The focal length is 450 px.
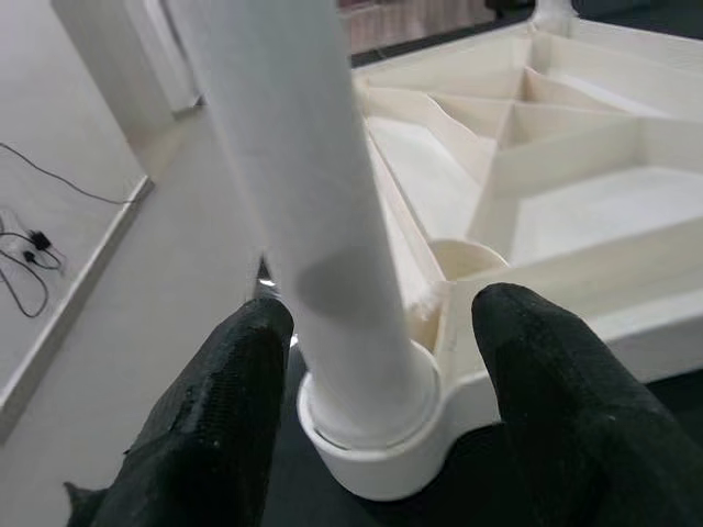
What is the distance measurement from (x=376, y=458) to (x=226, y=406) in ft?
0.344

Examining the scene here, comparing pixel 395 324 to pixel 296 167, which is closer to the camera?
pixel 296 167

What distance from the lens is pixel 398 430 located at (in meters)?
0.154

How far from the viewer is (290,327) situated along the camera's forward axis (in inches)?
4.02

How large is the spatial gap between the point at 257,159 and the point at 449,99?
1.205 feet

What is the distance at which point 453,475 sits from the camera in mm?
177

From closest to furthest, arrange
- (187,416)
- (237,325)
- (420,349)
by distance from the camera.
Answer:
(187,416), (237,325), (420,349)

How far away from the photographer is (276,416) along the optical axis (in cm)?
8.5

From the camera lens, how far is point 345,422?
15.5cm

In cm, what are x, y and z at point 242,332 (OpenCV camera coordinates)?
(-2.2, 1.3, 8.3)

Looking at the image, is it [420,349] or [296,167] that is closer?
[296,167]

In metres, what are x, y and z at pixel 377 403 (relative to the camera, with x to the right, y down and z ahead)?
(0.006, 0.048, 0.149)

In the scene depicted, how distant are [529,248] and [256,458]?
23.6 cm

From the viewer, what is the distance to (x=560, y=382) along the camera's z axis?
0.064 m

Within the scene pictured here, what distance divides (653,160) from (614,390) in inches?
12.44

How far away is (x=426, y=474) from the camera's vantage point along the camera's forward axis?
0.562 ft

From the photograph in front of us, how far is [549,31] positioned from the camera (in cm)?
53.7

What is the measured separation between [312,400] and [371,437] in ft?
0.084

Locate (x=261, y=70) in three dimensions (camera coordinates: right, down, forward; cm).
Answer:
(-2.0, -3.8, 9.0)

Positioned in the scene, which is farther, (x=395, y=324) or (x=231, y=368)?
(x=395, y=324)

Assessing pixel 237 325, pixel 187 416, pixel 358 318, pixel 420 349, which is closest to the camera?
pixel 187 416

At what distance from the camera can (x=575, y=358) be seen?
2.62 inches

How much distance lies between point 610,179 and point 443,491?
24.6 cm
